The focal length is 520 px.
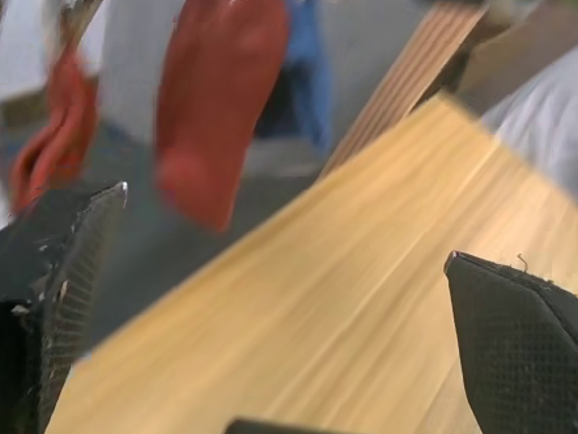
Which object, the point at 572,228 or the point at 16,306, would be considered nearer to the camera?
the point at 16,306

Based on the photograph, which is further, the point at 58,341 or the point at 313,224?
the point at 313,224

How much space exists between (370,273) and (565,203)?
238 millimetres

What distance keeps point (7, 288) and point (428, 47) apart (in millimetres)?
520

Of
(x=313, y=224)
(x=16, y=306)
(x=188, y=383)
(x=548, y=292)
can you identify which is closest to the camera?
(x=16, y=306)

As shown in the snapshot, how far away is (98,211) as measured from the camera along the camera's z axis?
0.270 ft

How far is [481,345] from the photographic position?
0.317ft

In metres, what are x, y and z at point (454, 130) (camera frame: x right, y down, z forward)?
(0.181, -0.096, 0.579)

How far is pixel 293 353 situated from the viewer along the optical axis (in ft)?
1.238

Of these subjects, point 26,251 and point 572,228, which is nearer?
point 26,251

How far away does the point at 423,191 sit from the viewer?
50.4cm

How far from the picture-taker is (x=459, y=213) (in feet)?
1.629

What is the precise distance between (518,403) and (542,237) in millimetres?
463

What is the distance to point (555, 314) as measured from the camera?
80 millimetres

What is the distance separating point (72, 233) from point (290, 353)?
0.322 meters

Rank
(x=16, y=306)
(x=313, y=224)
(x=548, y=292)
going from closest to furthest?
(x=16, y=306) < (x=548, y=292) < (x=313, y=224)

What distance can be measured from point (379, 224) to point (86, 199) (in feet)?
1.326

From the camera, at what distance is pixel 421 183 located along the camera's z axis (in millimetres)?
511

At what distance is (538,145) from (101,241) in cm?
98.0

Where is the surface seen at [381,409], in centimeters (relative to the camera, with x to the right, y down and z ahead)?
(6.3, 13.2, 36.0)

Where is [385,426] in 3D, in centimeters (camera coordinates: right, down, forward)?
(6.4, 14.0, 35.2)

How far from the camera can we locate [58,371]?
7.1cm

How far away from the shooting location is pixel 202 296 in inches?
15.72
